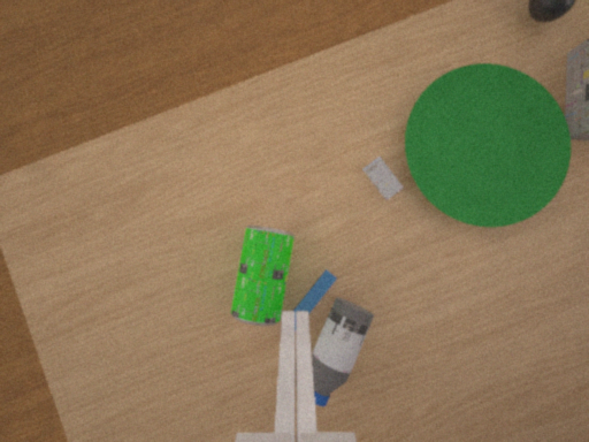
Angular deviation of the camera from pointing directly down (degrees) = 3
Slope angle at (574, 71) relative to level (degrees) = 90
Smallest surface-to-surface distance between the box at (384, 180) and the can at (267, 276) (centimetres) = 14
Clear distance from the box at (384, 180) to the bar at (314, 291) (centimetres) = 13
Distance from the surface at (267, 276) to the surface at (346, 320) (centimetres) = 11
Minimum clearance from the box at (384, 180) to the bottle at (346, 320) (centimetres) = 15
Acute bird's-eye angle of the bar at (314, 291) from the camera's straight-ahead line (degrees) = 36
